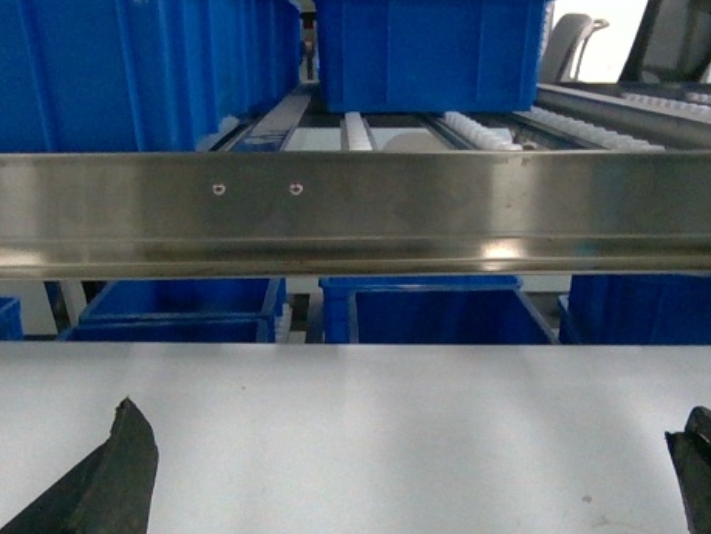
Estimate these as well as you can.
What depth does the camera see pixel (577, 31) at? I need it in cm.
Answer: ~164.3cm
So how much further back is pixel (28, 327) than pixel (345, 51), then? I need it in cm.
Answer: ~57.6cm
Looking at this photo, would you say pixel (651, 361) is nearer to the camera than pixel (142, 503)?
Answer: no
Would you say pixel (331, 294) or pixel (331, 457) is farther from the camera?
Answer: pixel (331, 294)
